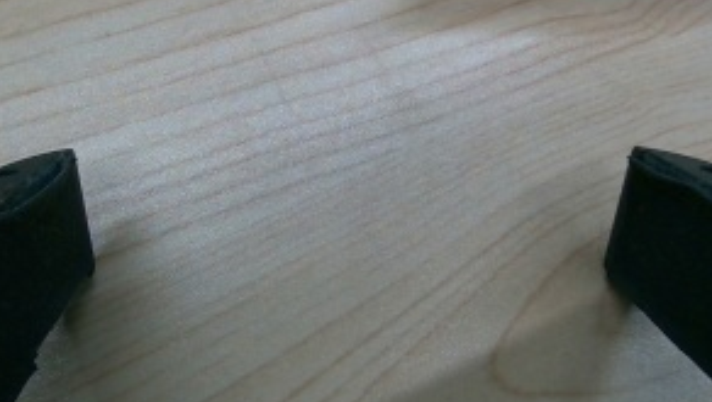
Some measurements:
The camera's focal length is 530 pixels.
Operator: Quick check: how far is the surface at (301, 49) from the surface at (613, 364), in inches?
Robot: About 3.2 in apart.
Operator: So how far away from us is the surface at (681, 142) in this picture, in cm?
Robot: Around 11.0 cm.
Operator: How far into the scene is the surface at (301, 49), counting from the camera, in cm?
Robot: Maybe 10.9 cm.
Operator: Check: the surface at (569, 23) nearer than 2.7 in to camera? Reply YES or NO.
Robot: NO
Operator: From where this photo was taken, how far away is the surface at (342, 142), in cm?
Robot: 10.3 cm.
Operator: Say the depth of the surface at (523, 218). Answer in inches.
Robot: That's 4.0 in.
